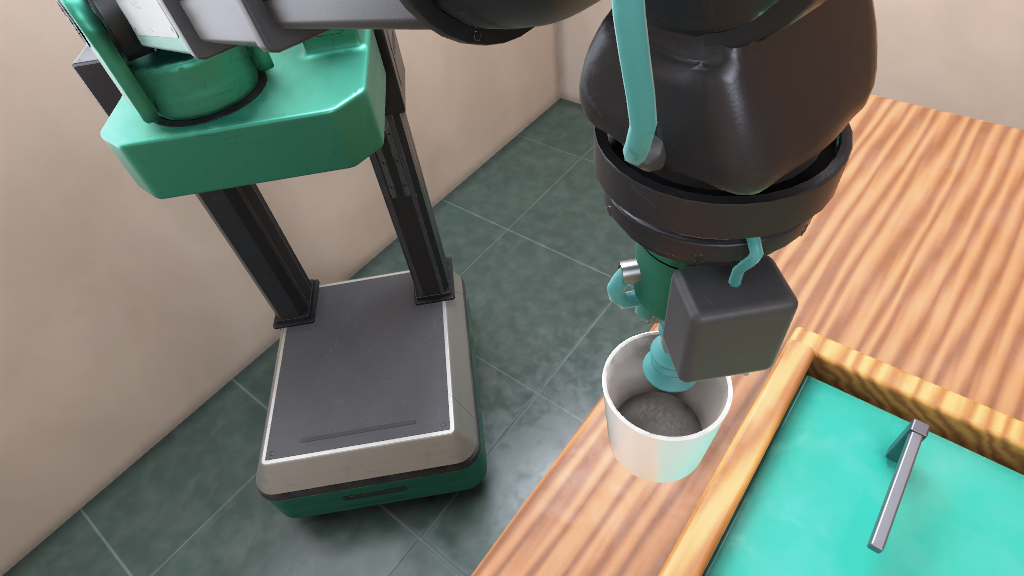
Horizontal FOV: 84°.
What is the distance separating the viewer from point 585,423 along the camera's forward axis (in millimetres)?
651

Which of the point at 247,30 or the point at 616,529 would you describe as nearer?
the point at 247,30

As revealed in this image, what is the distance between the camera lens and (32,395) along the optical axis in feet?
4.02

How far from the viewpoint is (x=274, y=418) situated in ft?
4.08

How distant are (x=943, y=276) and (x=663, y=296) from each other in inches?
28.58

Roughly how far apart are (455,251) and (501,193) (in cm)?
31.2

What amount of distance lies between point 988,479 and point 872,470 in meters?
0.10

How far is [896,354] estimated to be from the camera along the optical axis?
2.176ft

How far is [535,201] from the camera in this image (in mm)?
2000

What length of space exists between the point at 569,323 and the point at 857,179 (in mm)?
895

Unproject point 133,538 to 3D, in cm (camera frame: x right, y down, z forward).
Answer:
(-89.6, 59.3, 136.1)

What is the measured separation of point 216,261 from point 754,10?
1.55 m

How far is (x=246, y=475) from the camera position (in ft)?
4.71

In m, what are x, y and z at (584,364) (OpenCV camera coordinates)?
(0.195, 0.206, 1.544)

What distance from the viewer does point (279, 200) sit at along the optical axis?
1518 millimetres

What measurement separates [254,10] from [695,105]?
0.28m

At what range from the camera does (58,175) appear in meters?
1.10

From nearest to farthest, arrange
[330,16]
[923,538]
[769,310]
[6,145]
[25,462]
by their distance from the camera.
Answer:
1. [769,310]
2. [330,16]
3. [923,538]
4. [6,145]
5. [25,462]

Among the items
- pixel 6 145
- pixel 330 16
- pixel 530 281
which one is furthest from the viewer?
pixel 530 281

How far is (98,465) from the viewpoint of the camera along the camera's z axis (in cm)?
141.5

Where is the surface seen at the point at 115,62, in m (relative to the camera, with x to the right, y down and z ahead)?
(-0.456, -0.259, 0.661)

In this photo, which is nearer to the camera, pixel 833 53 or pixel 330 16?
pixel 833 53

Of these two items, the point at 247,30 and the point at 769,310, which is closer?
the point at 769,310
